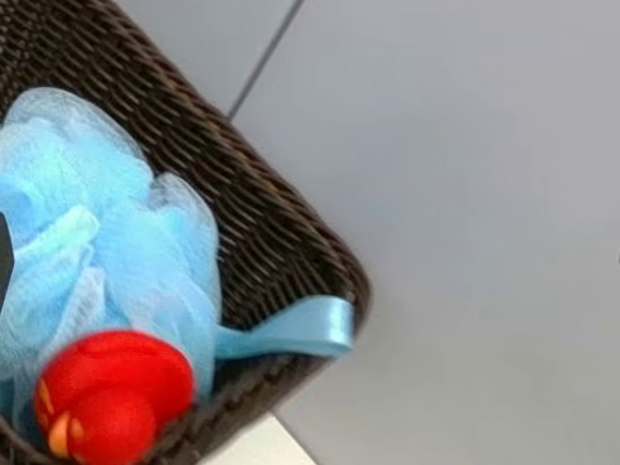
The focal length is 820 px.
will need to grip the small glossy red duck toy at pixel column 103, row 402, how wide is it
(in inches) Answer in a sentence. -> The real width of the small glossy red duck toy at pixel column 103, row 402 is roughly 1.9in.
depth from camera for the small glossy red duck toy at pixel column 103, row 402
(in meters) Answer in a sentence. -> From the viewpoint of this photo, the small glossy red duck toy at pixel column 103, row 402 is 0.245m away.
